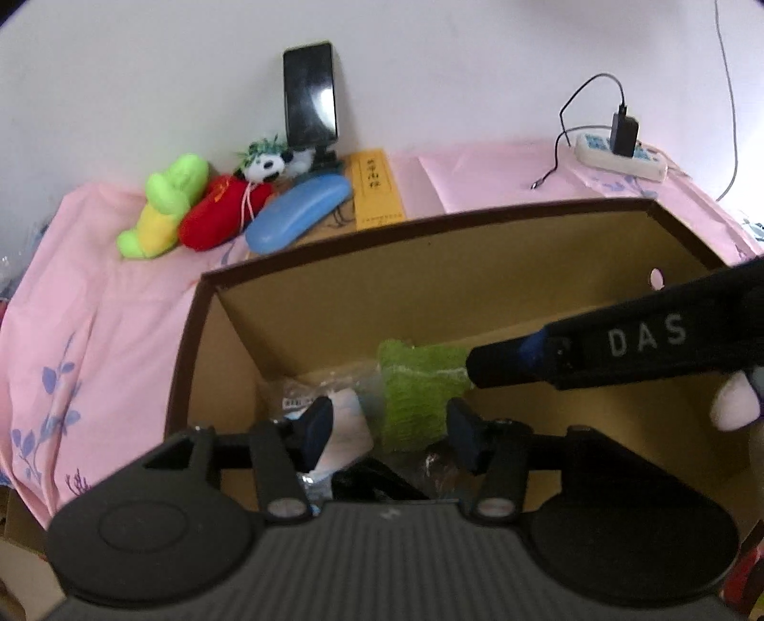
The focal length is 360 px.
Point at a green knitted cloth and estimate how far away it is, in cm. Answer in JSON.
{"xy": [420, 378], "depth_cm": 19.7}
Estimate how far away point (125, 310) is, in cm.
33.7
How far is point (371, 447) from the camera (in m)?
0.20
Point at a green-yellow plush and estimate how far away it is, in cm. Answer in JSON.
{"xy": [173, 190], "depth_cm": 37.1}
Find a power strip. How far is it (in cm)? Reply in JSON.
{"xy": [592, 149], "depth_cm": 46.5}
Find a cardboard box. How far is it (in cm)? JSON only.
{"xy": [478, 277], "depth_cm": 22.8}
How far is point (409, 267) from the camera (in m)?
0.21
